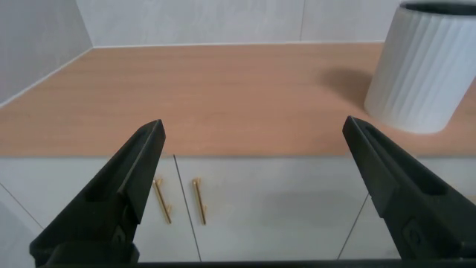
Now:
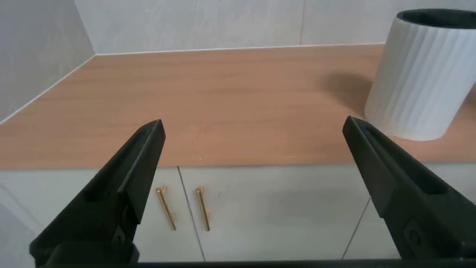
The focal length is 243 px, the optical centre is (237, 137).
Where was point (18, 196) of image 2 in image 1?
[10, 186]
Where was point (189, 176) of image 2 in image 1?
[185, 167]
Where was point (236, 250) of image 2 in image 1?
[232, 246]
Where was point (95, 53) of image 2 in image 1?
[93, 45]
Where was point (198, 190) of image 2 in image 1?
[195, 181]
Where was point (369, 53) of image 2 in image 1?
[369, 50]
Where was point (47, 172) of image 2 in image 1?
[40, 160]
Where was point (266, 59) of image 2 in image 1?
[266, 55]
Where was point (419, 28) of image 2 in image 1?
[422, 18]
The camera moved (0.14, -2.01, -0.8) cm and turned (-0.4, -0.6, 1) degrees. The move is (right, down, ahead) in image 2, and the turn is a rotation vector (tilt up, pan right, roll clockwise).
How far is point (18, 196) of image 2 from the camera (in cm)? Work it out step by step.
In image 1: (10, 186)
Lens distortion: small
Corrected for the turn = (10, 186) rotated by (0.4, 0.6, -1) degrees = (16, 188)
Shift in y = 188 − 196 = -8 px, too small to triangulate
Depth by eye ≈ 54.3 cm
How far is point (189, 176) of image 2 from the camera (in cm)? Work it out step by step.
In image 1: (185, 167)
Lens distortion: small
Corrected for the turn = (185, 167) rotated by (0.4, 0.6, -1) degrees = (188, 166)
Shift in y = 166 − 176 = -10 px
Pixels from centre = 166 − 137 = 29 px
Depth = (focal length × move down − pixels from centre × move ahead) / shift = (243 × (-2.01) − 29 × (-0.8)) / (-10) = (-488.43 − (-23.2)) / (-10) = -465.23 / (-10) = 46.5 cm
